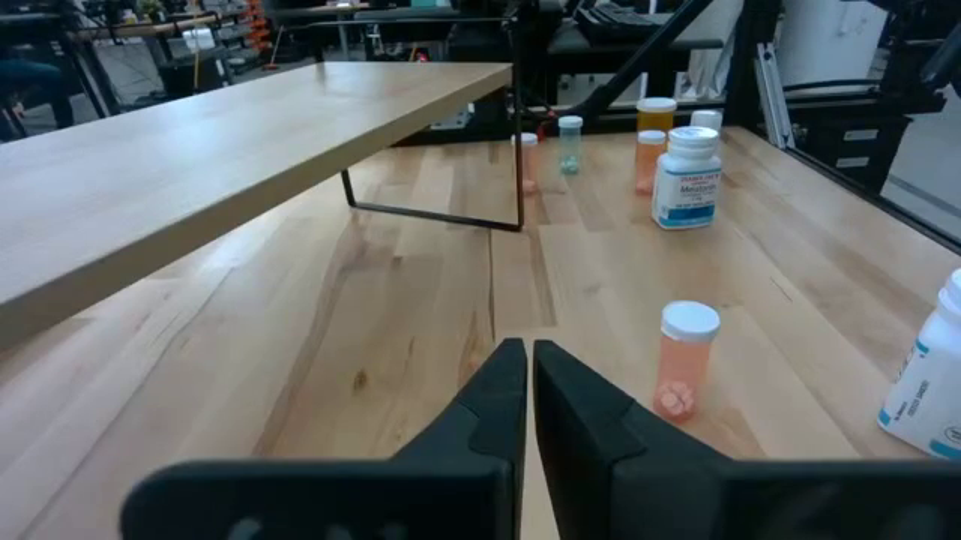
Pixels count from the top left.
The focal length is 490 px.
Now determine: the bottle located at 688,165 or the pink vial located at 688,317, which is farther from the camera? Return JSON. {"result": "bottle"}
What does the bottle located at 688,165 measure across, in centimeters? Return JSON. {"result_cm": 5.6}
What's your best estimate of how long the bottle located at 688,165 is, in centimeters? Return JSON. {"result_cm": 9.7}
